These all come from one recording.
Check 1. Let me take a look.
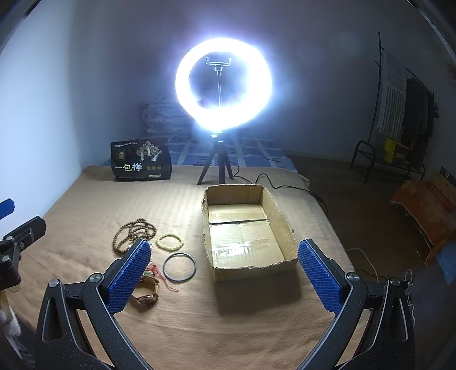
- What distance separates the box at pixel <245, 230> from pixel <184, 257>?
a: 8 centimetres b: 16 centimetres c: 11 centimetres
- b
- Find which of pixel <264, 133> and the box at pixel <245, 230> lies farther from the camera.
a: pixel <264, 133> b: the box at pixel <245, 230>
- a
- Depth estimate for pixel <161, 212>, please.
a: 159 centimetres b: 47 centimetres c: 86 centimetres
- b
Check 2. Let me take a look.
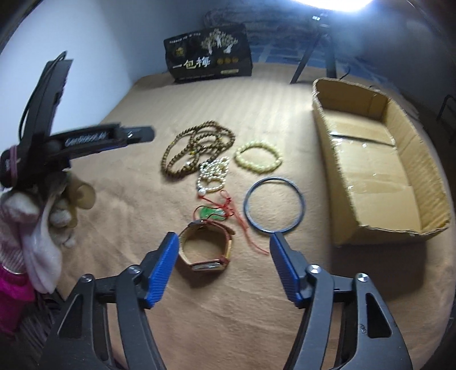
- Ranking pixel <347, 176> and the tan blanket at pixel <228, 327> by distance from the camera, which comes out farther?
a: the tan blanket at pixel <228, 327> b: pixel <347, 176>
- b
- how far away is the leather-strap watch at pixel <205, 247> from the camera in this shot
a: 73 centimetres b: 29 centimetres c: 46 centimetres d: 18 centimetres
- d
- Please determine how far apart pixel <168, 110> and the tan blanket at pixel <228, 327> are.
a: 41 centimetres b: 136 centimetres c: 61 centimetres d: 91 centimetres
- a
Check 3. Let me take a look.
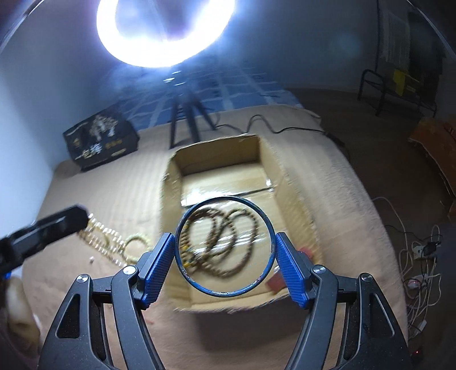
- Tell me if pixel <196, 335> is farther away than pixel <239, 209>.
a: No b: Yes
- a
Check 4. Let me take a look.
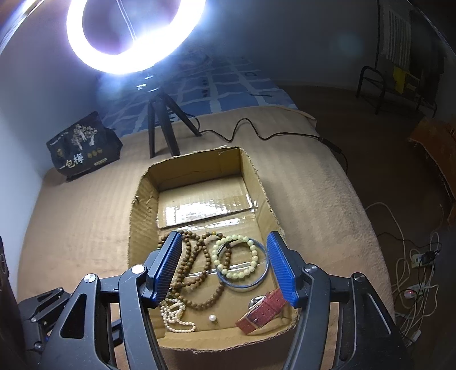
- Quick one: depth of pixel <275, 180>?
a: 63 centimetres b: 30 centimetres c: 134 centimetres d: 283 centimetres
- b
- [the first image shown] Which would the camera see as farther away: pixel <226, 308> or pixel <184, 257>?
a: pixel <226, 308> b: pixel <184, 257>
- b
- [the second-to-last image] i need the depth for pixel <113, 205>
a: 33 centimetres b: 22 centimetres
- a
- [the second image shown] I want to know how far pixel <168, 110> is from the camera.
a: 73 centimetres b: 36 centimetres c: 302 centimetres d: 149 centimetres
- b
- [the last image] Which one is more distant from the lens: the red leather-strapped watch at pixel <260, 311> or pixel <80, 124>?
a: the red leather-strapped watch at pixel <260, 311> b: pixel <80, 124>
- b
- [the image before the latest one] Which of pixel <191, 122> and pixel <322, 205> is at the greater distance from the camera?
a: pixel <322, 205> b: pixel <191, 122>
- b
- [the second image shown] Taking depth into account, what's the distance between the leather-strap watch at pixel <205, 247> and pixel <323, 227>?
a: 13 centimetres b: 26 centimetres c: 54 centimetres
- a
